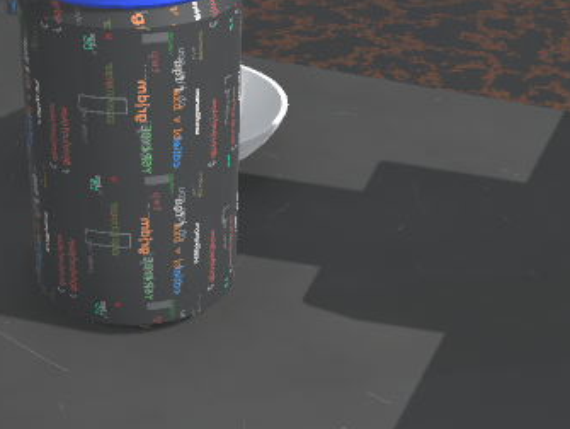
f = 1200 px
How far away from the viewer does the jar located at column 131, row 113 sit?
approximately 0.43 m
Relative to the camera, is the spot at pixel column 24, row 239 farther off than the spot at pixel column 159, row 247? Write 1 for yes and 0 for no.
1
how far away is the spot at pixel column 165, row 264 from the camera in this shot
approximately 0.46 m
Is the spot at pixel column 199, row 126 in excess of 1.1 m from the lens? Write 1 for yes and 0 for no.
0
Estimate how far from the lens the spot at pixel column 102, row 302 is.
approximately 0.47 m
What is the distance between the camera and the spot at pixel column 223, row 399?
approximately 0.44 m
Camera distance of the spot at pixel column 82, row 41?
approximately 0.42 m
